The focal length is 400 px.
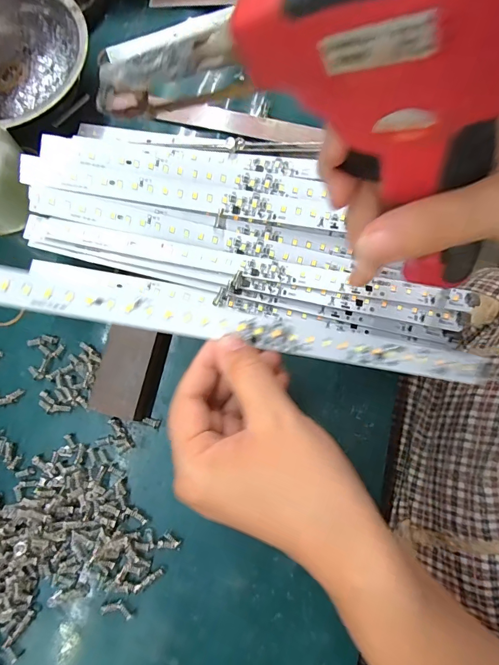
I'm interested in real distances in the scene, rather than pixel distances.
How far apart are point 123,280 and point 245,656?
0.245 metres

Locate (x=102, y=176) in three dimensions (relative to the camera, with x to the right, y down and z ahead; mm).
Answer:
(-99, -103, 267)

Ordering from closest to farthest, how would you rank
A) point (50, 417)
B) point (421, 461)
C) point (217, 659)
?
point (217, 659), point (50, 417), point (421, 461)

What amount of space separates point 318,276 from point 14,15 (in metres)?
0.324

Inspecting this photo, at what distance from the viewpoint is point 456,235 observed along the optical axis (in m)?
0.154

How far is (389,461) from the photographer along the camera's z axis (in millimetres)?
340

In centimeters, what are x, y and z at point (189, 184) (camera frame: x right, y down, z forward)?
(-4.1, -9.8, 27.0)

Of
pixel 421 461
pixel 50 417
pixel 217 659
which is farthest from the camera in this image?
pixel 421 461

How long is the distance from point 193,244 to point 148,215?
36mm

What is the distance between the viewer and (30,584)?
23.3cm

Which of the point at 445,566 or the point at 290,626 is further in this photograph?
the point at 445,566

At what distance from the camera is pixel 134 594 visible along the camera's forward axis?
233mm

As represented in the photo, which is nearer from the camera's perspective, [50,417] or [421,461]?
[50,417]

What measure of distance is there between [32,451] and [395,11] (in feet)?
0.940

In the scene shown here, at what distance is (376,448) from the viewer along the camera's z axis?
0.259 m

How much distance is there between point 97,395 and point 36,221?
0.410 feet

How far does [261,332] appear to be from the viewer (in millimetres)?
221

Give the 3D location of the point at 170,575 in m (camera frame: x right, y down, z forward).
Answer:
(-0.050, 0.153, 0.240)

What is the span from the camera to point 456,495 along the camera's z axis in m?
0.285

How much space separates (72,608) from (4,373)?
160mm

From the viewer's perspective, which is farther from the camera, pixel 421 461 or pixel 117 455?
pixel 421 461

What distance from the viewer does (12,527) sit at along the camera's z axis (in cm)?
23.8

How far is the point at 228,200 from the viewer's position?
27.1 centimetres
